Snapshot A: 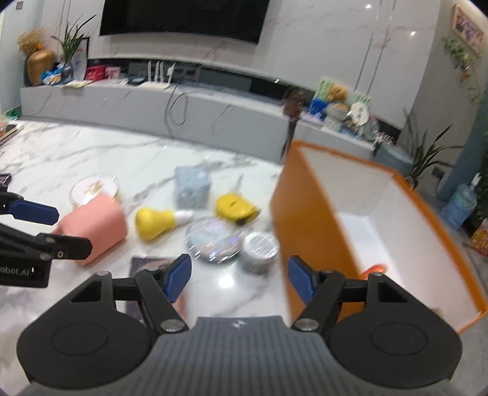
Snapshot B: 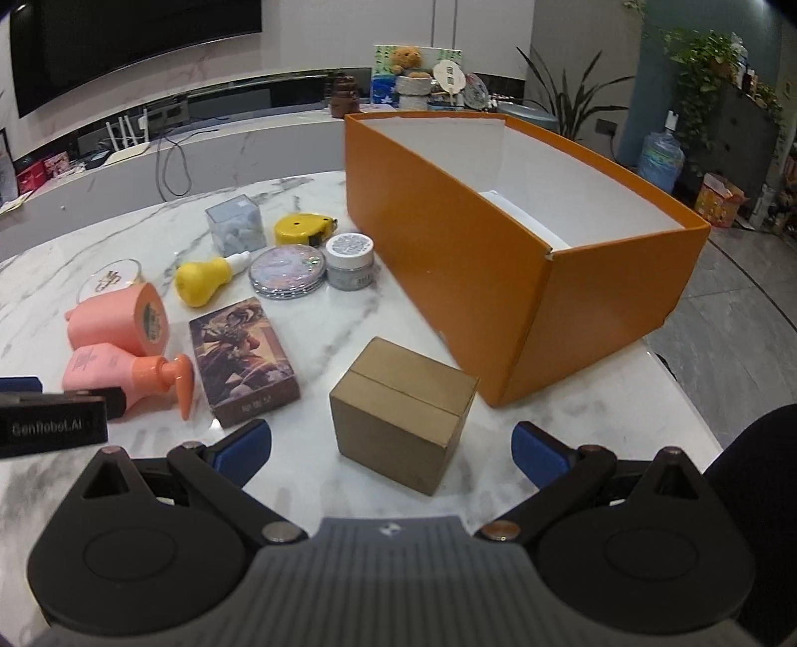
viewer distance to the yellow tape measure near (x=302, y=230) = 34.9 cm
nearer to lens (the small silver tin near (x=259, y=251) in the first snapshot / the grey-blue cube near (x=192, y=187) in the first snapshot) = the small silver tin
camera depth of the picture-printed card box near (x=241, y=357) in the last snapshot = 22.5 cm
